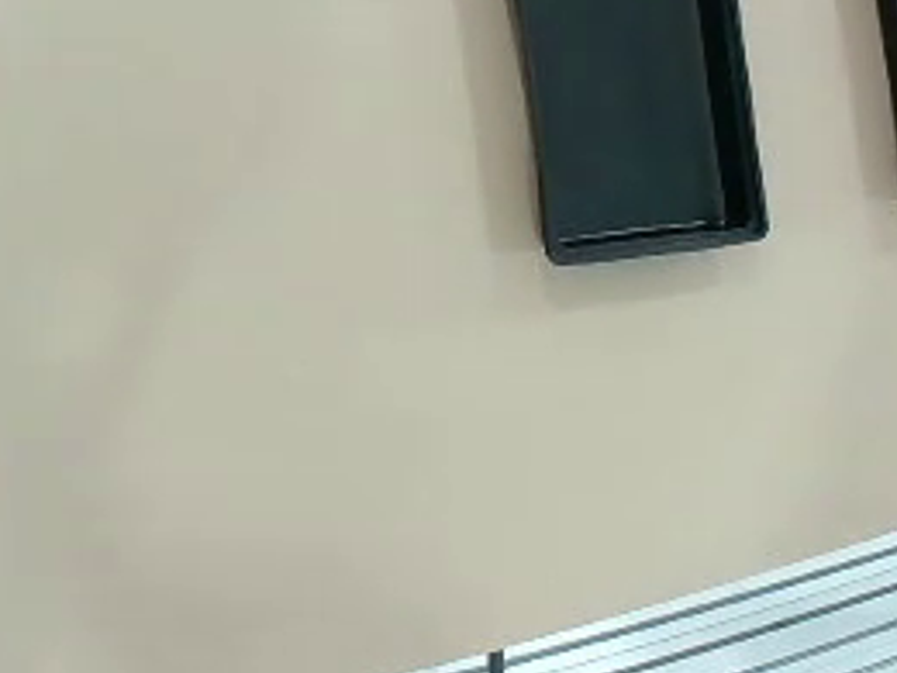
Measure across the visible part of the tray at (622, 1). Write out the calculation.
Physical span: about 12.6 cm
Opposite edges: (530, 95), (742, 66)
Span in pixels = sqrt((742 - 530)^2 + (95 - 66)^2) = 214 px
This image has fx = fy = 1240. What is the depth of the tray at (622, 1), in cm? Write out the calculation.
Depth = focal length * physical span / span in pixels = 1240 * 12.6 / 214 = 73.0 cm
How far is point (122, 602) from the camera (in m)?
0.591
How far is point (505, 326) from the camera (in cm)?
67.3
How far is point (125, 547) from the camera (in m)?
0.593
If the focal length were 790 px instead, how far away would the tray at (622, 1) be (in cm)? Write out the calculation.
Depth = focal length * physical span / span in pixels = 790 * 12.6 / 214 = 46.5 cm
